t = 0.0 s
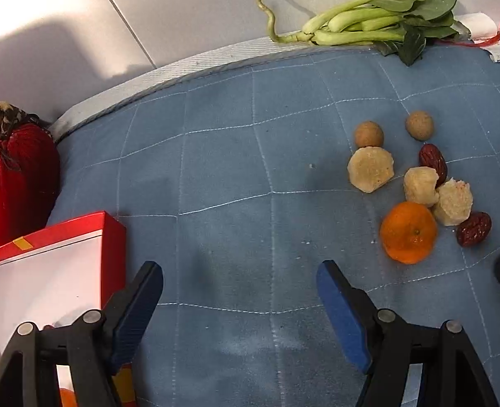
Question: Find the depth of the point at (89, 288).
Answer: Approx. 170 mm

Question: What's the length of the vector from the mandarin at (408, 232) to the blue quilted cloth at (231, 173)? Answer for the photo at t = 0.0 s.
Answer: Approx. 125 mm

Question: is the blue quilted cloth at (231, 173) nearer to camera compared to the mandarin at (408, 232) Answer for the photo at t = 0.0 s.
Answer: No

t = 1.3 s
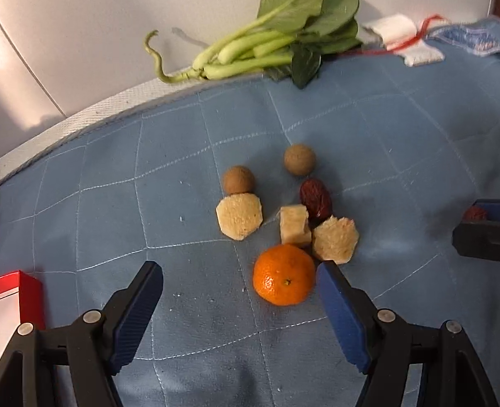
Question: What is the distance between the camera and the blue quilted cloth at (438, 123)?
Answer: Approx. 173 mm

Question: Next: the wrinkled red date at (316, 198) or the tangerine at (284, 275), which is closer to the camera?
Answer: The tangerine

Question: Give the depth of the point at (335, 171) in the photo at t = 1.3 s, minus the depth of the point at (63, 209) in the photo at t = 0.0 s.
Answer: -56 mm

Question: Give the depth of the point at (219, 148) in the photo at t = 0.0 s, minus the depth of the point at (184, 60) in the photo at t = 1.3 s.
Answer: -71 mm

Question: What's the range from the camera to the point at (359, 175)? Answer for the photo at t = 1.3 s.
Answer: Approx. 169 mm

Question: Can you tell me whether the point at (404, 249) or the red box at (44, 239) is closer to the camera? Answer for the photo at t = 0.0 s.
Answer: The point at (404, 249)

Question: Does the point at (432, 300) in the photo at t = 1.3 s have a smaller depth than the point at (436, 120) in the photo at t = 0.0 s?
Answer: Yes

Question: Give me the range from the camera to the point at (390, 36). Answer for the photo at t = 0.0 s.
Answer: Approx. 191 mm

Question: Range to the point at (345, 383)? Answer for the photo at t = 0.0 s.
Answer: Approx. 108 mm

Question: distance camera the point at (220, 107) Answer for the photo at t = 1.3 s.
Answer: Approx. 224 mm

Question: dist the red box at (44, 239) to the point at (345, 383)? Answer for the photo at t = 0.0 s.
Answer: Approx. 274 mm

